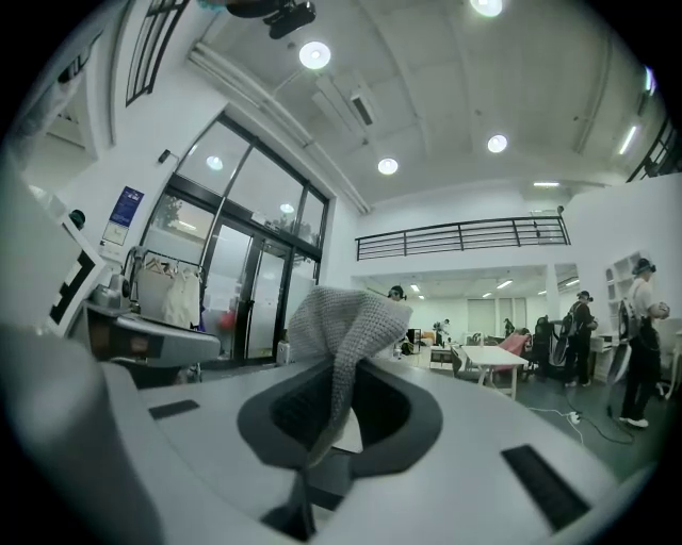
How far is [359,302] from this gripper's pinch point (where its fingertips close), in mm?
39

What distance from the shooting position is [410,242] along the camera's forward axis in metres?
4.10

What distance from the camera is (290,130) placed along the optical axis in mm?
2616

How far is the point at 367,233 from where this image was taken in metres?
4.90

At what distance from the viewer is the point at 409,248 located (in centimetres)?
408.4

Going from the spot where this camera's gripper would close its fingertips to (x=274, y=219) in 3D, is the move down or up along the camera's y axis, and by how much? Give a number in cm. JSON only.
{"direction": "up", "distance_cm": 119.4}

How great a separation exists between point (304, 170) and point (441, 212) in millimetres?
3657

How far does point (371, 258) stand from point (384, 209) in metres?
1.68

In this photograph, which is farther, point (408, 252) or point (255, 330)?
point (408, 252)

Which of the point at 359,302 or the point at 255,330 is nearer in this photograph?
the point at 359,302

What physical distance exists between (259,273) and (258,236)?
68.4cm

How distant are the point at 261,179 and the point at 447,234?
442.7 cm

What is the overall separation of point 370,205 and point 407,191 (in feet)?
4.30

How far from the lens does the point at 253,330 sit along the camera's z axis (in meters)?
2.56

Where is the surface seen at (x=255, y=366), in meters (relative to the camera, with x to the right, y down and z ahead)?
(-1.564, 1.595, 2.407)

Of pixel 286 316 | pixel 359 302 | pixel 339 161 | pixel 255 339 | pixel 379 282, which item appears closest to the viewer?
pixel 359 302

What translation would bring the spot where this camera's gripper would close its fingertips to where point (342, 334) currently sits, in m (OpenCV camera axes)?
(0.006, -0.012, 0.002)

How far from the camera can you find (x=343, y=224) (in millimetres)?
4543

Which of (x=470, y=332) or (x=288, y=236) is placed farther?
(x=470, y=332)

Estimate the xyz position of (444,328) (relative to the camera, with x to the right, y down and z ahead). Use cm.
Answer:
(336.8, 175.0, 475.3)

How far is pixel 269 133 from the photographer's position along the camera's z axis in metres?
2.43

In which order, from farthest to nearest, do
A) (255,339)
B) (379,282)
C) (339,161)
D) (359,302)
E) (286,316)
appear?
1. (379,282)
2. (339,161)
3. (286,316)
4. (255,339)
5. (359,302)

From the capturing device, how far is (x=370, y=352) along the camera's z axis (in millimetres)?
90

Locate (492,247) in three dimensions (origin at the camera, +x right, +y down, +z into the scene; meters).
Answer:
(3.364, -0.652, 2.856)

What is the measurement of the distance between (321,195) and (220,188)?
2.67m

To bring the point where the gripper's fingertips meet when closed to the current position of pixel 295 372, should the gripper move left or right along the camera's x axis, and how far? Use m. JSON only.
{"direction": "left", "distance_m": 0.018}

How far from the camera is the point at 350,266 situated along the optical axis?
4660mm
